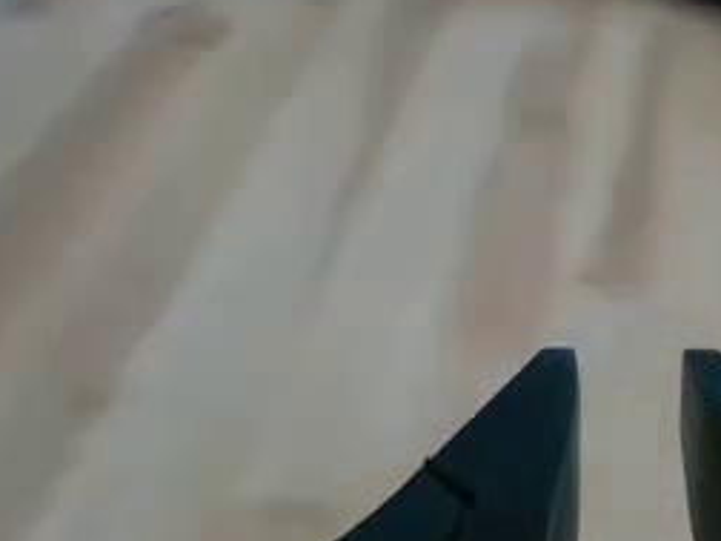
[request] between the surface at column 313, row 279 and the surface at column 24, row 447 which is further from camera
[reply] The surface at column 313, row 279.
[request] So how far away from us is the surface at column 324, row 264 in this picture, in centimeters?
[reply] 37.6 cm.
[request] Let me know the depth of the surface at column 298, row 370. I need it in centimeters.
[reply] 34.2 cm.
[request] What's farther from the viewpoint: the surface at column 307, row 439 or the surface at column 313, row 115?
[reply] The surface at column 313, row 115.
